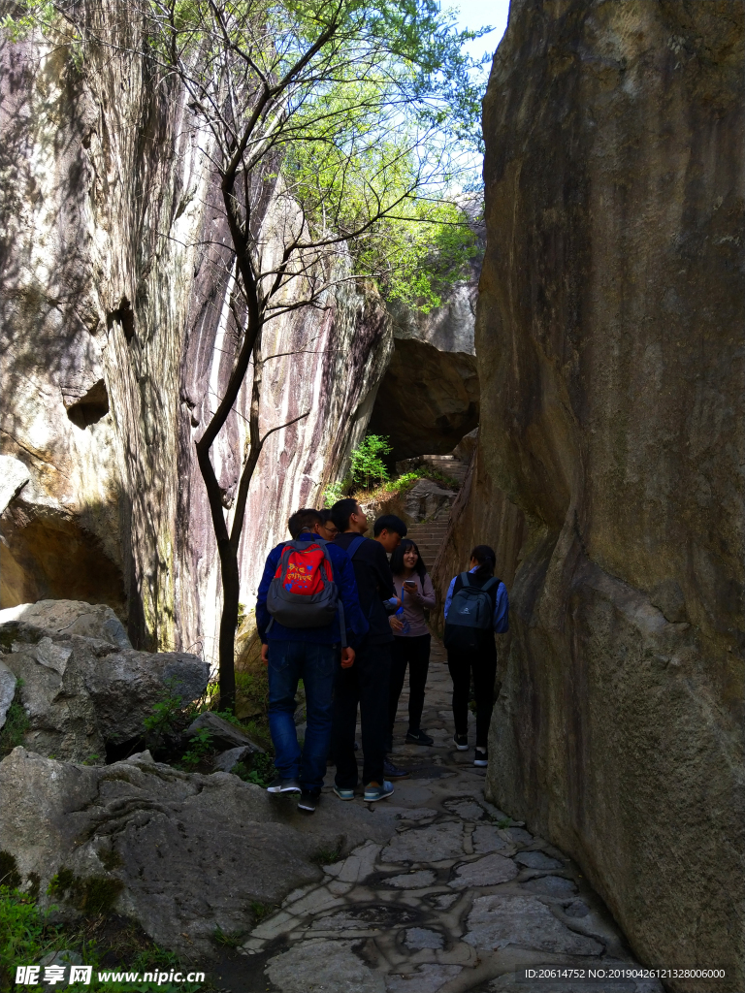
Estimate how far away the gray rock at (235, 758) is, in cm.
522.7
